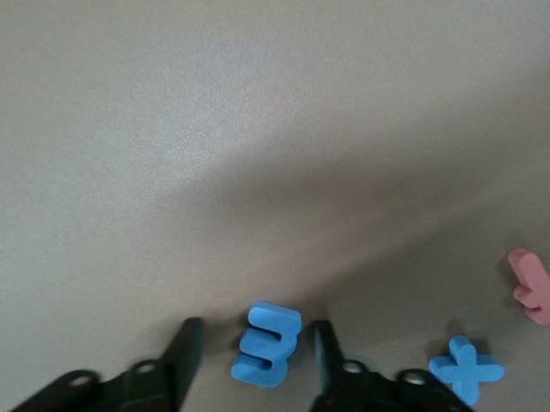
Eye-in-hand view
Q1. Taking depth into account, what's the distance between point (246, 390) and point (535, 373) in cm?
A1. Approximately 13.7 centimeters

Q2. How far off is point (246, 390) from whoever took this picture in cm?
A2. Approximately 15.9 centimeters

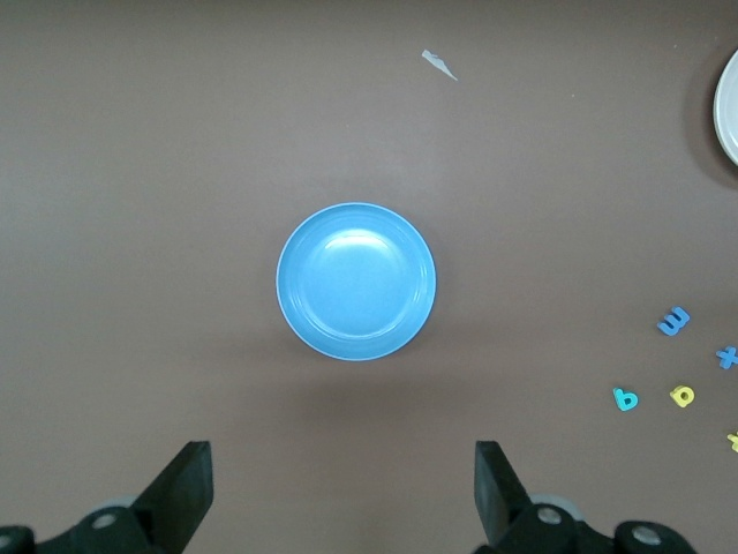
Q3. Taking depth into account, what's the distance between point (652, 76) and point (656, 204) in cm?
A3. Approximately 15.9 centimeters

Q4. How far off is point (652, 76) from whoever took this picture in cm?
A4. Approximately 55.5 centimeters

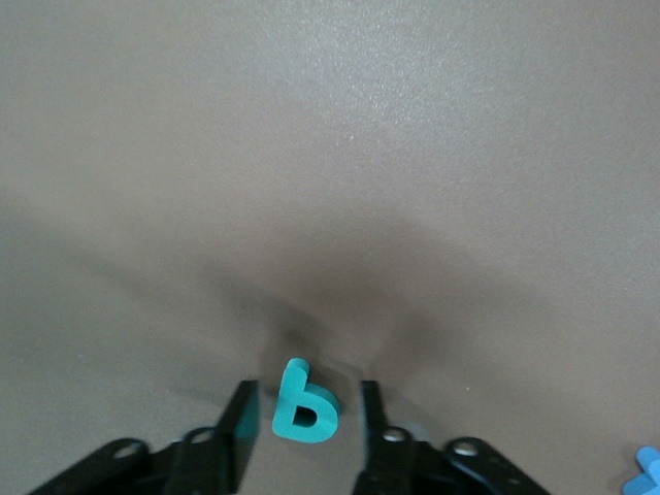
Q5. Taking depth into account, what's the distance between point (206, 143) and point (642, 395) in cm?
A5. Approximately 19.1 centimeters

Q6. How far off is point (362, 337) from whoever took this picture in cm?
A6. Approximately 15.5 centimeters

